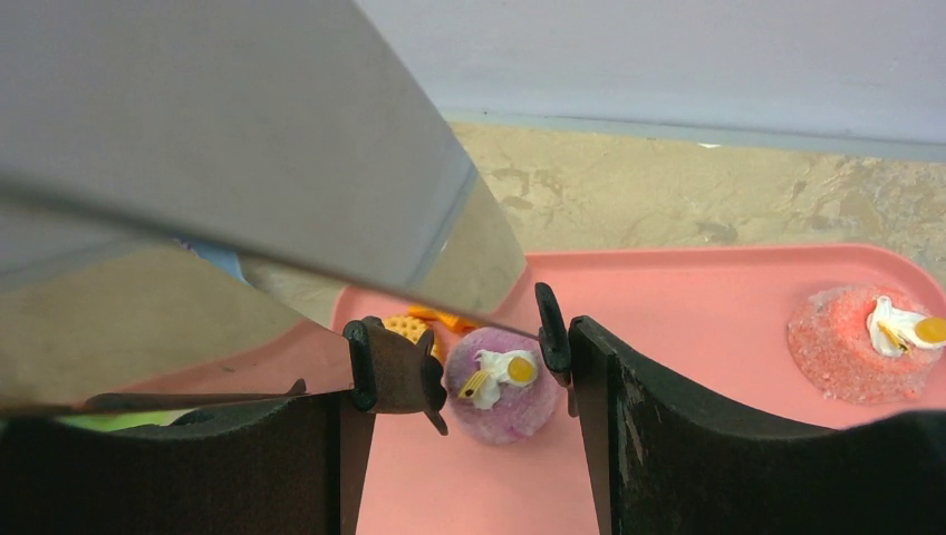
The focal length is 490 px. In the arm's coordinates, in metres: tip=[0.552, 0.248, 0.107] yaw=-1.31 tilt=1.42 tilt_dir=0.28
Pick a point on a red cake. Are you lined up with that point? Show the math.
Red cake: pixel (858, 357)
Going straight down, the gripper lands at: (497, 387)
Offset right in the image ≈ 0.153 m
Offset up in the image ≈ 0.010 m
Image right, in the arm's axes = (cos(yaw), sin(yaw)) = (cos(-1.31), sin(-1.31)) = (0.258, -0.966)
Image up, in the arm's axes = (-sin(yaw), cos(yaw)) = (0.966, 0.258)
Move = offset right · image right + offset up · image up = 0.153 · (0.258, -0.966) + 0.010 · (0.966, 0.258) = (0.049, -0.145) m
New position = tip + move = (0.552, 0.248) + (0.049, -0.145) = (0.601, 0.103) m
Distance to move = √(0.049² + (-0.145)²) = 0.153 m
Lined up (within 0.02 m)? 0.153 ≥ 0.02, so no
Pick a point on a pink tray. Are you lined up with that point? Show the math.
Pink tray: pixel (694, 303)
Going straight down, the gripper lands at: (497, 387)
Offset right in the image ≈ 0.100 m
Offset up in the image ≈ 0.051 m
Image right, in the arm's axes = (cos(yaw), sin(yaw)) = (cos(-1.31), sin(-1.31)) = (0.258, -0.966)
Image up, in the arm's axes = (-sin(yaw), cos(yaw)) = (0.966, 0.258)
Move = offset right · image right + offset up · image up = 0.100 · (0.258, -0.966) + 0.051 · (0.966, 0.258) = (0.075, -0.083) m
New position = tip + move = (0.552, 0.248) + (0.075, -0.083) = (0.627, 0.165) m
Distance to move = √(0.075² + (-0.083)²) = 0.112 m
Lined up (within 0.02 m)? 0.112 ≥ 0.02, so no
